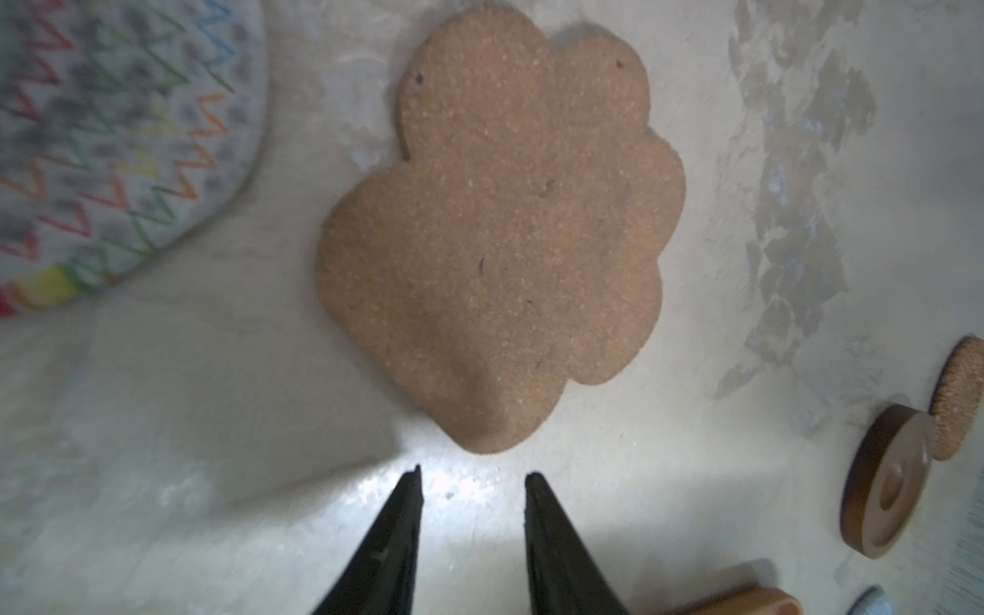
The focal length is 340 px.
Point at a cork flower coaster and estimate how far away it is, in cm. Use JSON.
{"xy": [495, 228], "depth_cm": 10.2}
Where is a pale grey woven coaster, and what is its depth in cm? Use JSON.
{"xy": [106, 134], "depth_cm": 6.6}
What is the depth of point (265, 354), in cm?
8.7
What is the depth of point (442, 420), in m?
0.105
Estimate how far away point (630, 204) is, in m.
0.120
